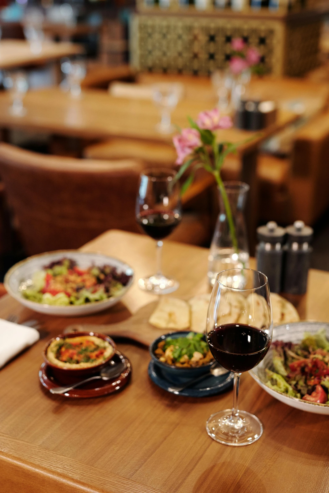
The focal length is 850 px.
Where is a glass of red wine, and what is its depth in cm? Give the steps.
Pixel: (238, 344)
Opposite edges: (233, 444), (243, 268)
Apparent span = √((243 - 233)² + (444 - 268)²) = 176 px
Physical span ≈ 23.1 cm
Distance from the camera = focal length · physical span / apparent span = 850 · 23.1 / 176 = 111.6 cm
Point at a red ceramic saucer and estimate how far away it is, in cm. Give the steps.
Pixel: (89, 386)
Opposite edges: (42, 384), (130, 378)
Apparent span = √((130 - 42)² + (384 - 378)²) = 88 px
Physical span ≈ 13.1 cm
Distance from the camera = focal length · physical span / apparent span = 850 · 13.1 / 88 = 126.5 cm
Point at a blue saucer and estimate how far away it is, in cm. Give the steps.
Pixel: (193, 390)
Opposite edges: (149, 376), (230, 387)
Apparent span = √((230 - 149)² + (387 - 376)²) = 82 px
Physical span ≈ 12.1 cm
Distance from the camera = focal length · physical span / apparent span = 850 · 12.1 / 82 = 125.4 cm
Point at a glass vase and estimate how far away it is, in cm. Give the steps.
Pixel: (223, 234)
Opposite edges: (223, 281), (236, 181)
Apparent span = √((236 - 223)² + (281 - 181)²) = 101 px
Physical span ≈ 18.8 cm
Distance from the camera = focal length · physical span / apparent span = 850 · 18.8 / 101 = 158.2 cm
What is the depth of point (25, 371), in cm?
131.7
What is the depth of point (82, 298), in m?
1.471
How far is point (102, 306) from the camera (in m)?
1.451
